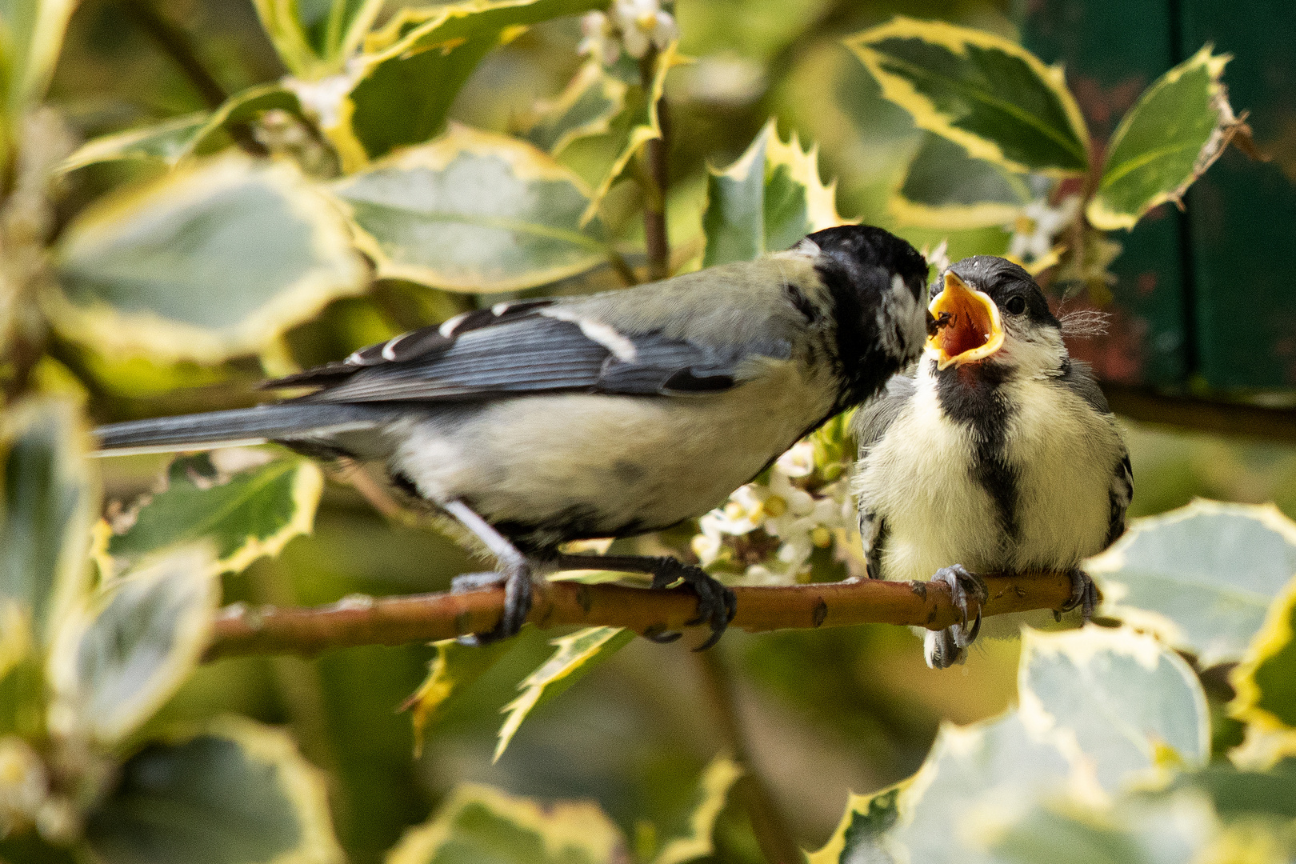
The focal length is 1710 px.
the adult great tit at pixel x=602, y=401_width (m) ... 0.058
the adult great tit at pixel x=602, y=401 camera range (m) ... 0.288
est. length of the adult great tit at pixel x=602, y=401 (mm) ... 139
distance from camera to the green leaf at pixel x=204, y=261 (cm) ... 23.8
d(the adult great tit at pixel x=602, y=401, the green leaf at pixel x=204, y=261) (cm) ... 7.6
